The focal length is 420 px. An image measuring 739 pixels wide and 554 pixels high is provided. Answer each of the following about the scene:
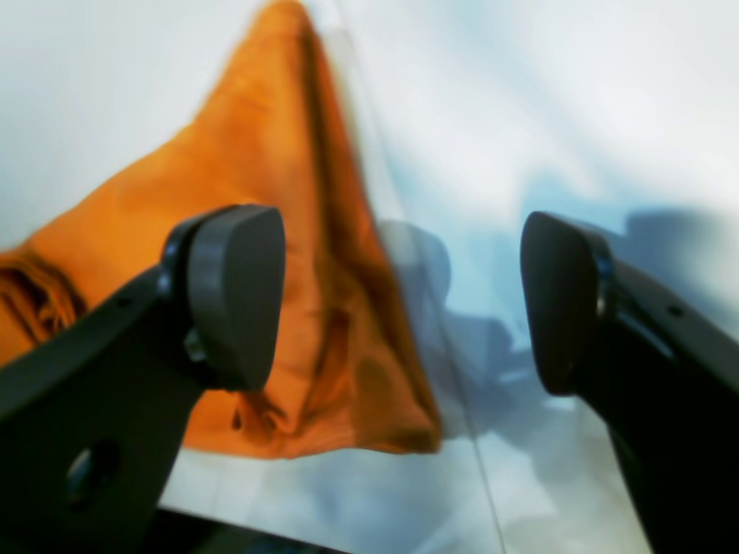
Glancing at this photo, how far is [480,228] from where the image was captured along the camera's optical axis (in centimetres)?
14.1

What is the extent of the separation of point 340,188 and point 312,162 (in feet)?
0.04

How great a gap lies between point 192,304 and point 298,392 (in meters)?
0.11

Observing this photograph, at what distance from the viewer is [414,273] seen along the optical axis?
160 mm

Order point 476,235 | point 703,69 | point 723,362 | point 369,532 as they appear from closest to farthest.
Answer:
point 723,362
point 703,69
point 476,235
point 369,532

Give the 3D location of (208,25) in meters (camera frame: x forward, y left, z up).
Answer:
(0.175, 0.065, 0.102)

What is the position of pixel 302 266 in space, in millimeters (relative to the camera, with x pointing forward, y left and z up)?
(165, 26, 4)

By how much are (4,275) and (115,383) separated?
32.9cm

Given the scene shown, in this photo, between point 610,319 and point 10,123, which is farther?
point 10,123

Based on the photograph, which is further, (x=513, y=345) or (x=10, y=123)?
(x=10, y=123)

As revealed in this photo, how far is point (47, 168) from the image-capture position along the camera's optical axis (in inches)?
10.81

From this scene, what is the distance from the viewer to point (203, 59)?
0.597 ft

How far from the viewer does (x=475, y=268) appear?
147 millimetres

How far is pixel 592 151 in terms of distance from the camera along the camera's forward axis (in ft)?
0.39

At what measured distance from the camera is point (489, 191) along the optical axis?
0.14 m

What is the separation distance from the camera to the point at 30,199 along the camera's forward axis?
0.30 meters

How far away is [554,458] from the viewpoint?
0.501 feet

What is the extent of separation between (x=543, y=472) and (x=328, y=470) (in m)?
0.11

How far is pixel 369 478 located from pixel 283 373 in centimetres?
7.6

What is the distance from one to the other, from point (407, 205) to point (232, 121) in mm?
80

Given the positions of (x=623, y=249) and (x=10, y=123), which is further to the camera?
(x=10, y=123)

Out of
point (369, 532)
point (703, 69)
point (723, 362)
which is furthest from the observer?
point (369, 532)

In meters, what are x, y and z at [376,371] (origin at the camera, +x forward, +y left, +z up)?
(0.165, -0.003, -0.037)
